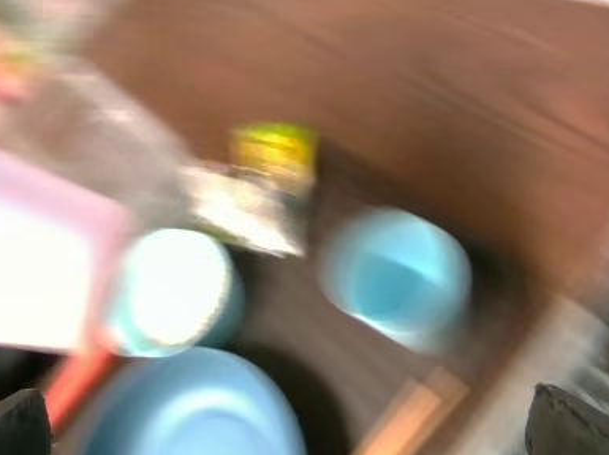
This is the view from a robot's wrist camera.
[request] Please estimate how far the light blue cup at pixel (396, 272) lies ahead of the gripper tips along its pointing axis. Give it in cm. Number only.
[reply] 24.0
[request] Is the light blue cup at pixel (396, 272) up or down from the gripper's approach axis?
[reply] down
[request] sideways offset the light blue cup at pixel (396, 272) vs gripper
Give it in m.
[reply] right 0.070
